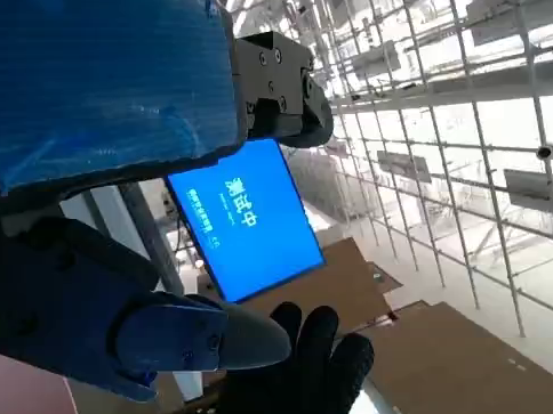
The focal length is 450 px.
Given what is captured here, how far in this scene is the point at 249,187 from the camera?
49.11 inches

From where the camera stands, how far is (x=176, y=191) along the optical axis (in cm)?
118.1

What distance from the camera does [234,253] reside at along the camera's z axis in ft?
4.084

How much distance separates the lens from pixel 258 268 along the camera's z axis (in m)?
1.275

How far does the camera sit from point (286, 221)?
4.244 ft

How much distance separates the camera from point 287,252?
1.307 m

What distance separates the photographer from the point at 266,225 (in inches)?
50.13

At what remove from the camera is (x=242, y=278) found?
4.126ft

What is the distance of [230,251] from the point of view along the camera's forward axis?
1.240m
